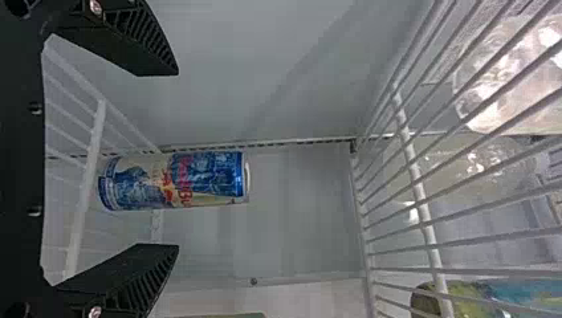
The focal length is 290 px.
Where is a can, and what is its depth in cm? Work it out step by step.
Pixel: (182, 180)
Endpoints: (172, 154), (175, 207)
Size in the image = √((175 - 172)² + (207 - 154)²) = 53 px
Real size ≈ 4.9 cm
Depth = focal length × real size / size in the image = 290 × 4.9 / 53 = 26.8 cm
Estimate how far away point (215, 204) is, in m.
0.271
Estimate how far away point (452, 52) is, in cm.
25.3
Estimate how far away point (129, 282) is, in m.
0.125
